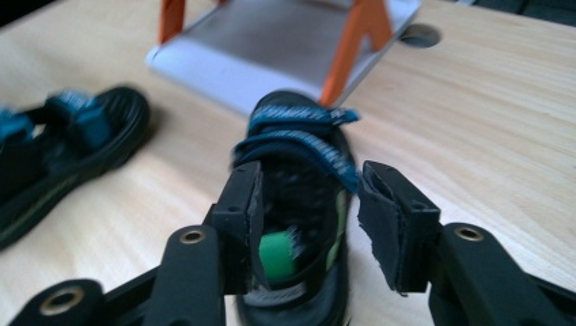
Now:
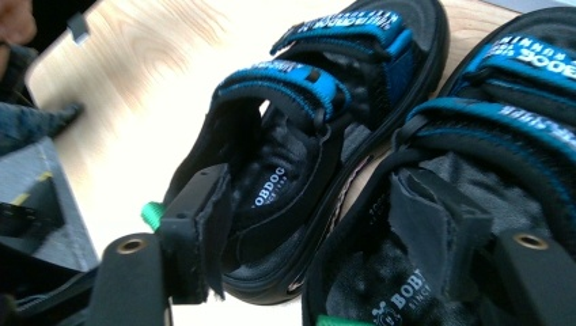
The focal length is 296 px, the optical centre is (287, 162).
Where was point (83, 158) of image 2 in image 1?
out of view
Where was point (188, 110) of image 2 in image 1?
out of view
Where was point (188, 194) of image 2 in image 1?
on the gripper
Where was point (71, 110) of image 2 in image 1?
out of view
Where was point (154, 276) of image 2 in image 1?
on the gripper
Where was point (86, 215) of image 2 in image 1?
out of view
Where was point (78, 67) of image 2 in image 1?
out of view
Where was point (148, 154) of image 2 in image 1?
out of view
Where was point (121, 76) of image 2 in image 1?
out of view
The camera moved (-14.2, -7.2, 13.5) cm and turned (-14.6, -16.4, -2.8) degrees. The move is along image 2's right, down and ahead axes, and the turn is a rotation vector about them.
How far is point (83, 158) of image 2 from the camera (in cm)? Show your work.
Same point in image 1: out of view, so can't triangulate
Depth by eye ≈ 26.4 cm
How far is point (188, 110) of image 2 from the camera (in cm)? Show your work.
Same point in image 1: out of view, so can't triangulate
Depth by eye ≈ 24.0 cm
